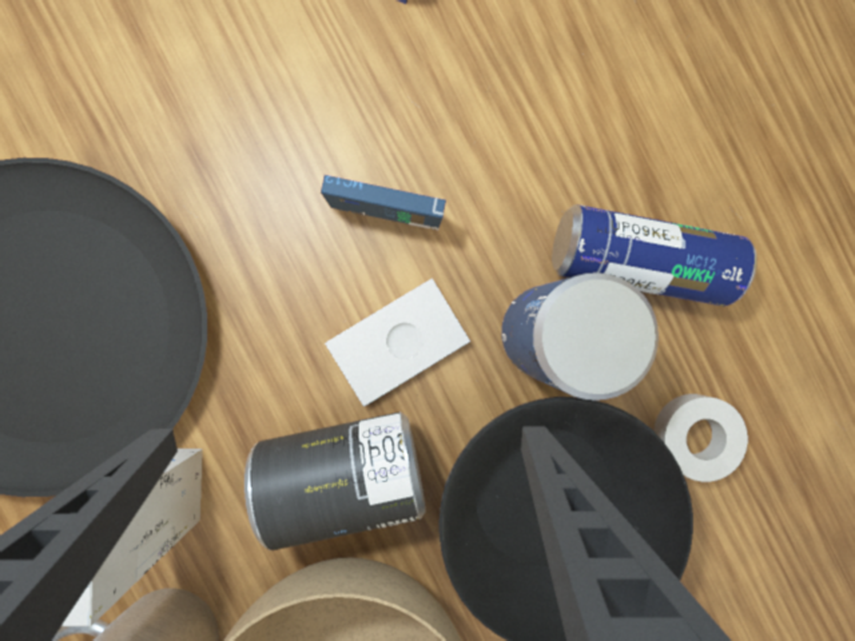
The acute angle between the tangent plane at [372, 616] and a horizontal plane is 0°.
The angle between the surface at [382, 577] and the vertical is 6°.
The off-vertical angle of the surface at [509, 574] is 41°.
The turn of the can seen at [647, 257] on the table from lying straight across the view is 10°.
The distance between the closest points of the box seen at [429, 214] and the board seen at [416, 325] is 39 mm.
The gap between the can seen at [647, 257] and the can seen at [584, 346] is 5 mm.
